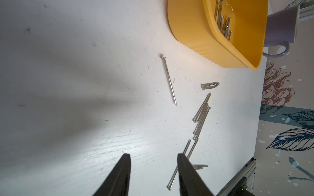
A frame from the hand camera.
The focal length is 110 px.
Report the depth value at the grey mug located at (280, 29).
about 27.6cm
Report the depth value at the loose nails located at (201, 115).
about 23.3cm
What is the up/down distance the TCP must travel in the tool frame to align with the grey mug located at (280, 29)?
up 10.4cm
The loose nails located at (201, 115) sits on which side of the fingers, left or right?
right
